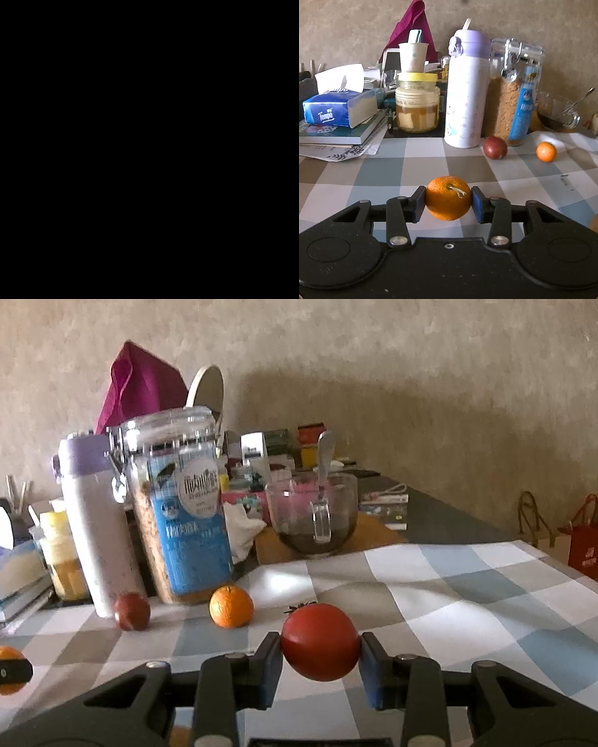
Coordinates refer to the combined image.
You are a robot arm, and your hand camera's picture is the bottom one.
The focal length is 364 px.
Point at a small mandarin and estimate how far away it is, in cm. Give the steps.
Pixel: (231, 607)
Edges: (225, 586), (236, 628)
Size in the image = √((236 - 225)² + (628 - 586)²) = 43 px
Real size ≈ 3.8 cm
Distance = focal length · real size / size in the image = 364 · 3.8 / 43 = 32.2 cm
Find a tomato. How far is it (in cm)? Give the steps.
Pixel: (320, 642)
Edges: (320, 603), (320, 681)
Size in the image = 681 - 603 = 78 px
Real size ≈ 3.0 cm
Distance = focal length · real size / size in the image = 364 · 3.0 / 78 = 14.0 cm
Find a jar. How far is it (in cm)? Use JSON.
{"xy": [182, 506], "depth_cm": 31.7}
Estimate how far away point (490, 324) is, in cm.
130.9
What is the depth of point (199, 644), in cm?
28.3
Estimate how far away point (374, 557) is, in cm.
38.5
